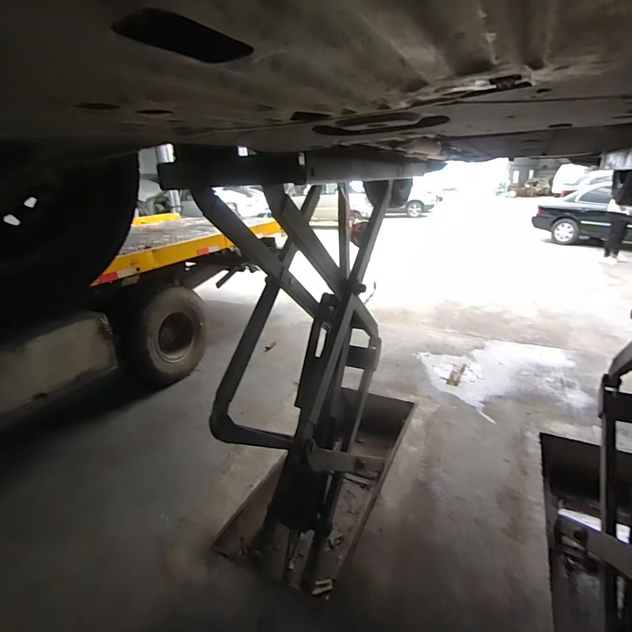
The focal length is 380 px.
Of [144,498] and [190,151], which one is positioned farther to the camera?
[144,498]

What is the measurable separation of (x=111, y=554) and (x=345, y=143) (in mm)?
2029

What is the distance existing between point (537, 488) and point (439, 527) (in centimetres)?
61.3

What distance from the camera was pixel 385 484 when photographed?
2.02 m

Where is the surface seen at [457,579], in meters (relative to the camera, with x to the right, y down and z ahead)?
(0.598, 1.118, 1.611)

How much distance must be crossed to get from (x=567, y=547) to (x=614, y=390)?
96.3 cm

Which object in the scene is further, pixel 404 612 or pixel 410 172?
pixel 410 172

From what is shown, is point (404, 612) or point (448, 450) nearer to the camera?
point (404, 612)

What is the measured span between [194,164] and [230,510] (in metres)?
1.71

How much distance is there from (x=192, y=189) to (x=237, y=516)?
5.375 feet

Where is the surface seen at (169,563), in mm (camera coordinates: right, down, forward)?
(-677, 1141, 1753)

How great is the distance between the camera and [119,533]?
1897 millimetres

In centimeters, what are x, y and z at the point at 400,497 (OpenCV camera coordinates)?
(42.3, 91.3, 190.8)

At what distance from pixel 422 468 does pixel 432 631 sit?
841 mm

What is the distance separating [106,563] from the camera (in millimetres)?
1718

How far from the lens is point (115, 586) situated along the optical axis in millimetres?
1631

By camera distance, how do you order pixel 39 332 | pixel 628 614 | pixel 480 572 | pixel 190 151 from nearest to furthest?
pixel 190 151 → pixel 628 614 → pixel 480 572 → pixel 39 332

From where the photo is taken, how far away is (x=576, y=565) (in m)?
1.93

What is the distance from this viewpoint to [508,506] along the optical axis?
74.78 inches

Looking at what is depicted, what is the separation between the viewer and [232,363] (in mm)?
1571

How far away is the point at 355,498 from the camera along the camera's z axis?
90.39 inches

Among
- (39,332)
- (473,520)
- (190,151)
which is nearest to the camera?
(190,151)

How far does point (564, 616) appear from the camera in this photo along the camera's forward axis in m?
1.72
